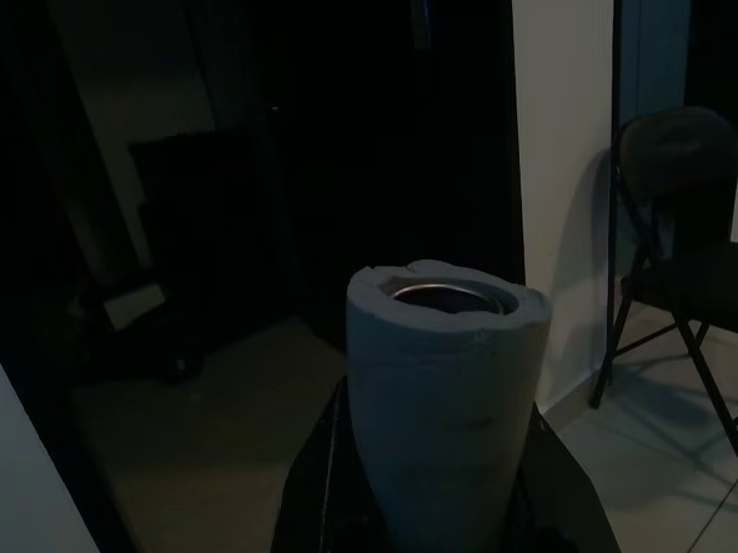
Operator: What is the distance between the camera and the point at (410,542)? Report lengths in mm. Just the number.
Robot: 64
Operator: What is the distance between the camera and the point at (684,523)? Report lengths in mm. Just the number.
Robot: 883
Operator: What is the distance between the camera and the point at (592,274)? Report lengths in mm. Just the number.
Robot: 1103
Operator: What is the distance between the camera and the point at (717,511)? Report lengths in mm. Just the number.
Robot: 892
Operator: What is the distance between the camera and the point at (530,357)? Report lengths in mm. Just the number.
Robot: 60
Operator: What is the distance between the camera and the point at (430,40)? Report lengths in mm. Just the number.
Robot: 880
